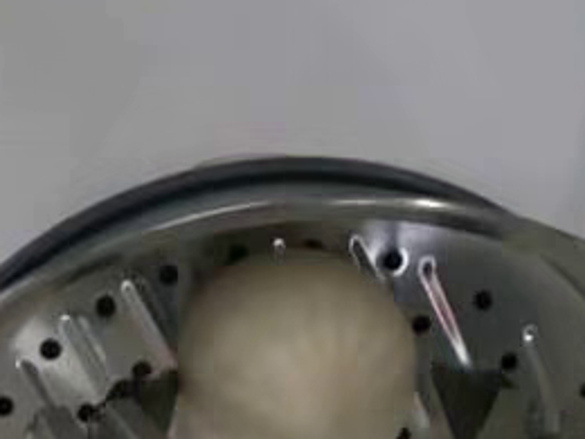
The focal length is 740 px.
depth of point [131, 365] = 10.0 inches.
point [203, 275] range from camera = 9.4 inches.
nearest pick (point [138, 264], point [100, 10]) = Point [138, 264].
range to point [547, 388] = 10.7 inches.
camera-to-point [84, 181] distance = 14.7 inches.
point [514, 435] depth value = 6.7 inches.
